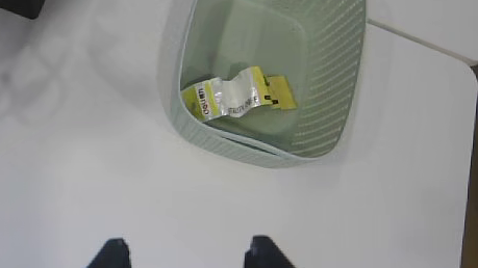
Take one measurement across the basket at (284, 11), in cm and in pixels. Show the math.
Real size ≈ 17.0 cm
Edges: (190, 25), (359, 67)
Apparent size = √((359 - 190)² + (67 - 25)²) = 174 px
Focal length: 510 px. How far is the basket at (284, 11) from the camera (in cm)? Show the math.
Distance = focal length · real size / apparent size = 510 · 17.0 / 174 = 49.8 cm
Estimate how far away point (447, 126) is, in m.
0.562
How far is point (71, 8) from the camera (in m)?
0.506
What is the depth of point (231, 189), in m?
0.490
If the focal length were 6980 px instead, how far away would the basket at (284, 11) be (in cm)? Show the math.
Distance = focal length · real size / apparent size = 6980 · 17.0 / 174 = 682.0 cm
